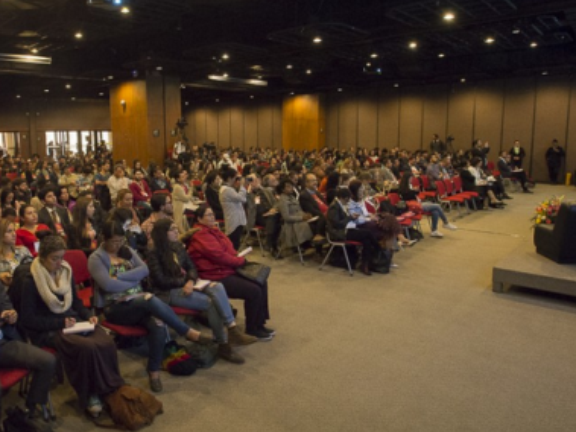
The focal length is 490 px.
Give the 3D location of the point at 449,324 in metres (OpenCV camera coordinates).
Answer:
(1.60, 1.10, 5.25)

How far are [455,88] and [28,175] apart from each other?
1672cm

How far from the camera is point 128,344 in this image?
443 centimetres

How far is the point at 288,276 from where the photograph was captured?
22.5ft

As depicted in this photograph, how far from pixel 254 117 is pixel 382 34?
54.4ft

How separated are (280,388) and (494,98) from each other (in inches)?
753

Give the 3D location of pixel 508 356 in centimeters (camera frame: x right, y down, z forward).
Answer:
(188, 121, 456)

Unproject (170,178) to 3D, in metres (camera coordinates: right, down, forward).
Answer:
(-2.88, -0.91, 11.84)

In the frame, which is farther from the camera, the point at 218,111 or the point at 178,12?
the point at 218,111

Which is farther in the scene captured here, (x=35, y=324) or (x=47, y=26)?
(x=47, y=26)

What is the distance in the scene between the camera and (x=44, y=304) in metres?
3.37

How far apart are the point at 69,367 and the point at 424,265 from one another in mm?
5487

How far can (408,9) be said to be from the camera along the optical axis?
9155mm

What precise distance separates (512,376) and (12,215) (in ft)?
16.1

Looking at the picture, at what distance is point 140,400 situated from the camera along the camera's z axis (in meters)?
3.30

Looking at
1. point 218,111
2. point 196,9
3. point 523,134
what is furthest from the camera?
point 218,111

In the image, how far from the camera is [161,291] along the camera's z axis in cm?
420

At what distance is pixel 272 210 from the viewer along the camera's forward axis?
7.57m

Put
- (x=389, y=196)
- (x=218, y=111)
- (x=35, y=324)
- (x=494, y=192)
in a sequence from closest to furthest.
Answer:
1. (x=35, y=324)
2. (x=389, y=196)
3. (x=494, y=192)
4. (x=218, y=111)

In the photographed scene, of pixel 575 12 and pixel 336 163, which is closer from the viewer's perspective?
pixel 575 12

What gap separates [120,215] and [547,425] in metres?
3.88

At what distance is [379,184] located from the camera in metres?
10.9

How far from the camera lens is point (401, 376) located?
410cm
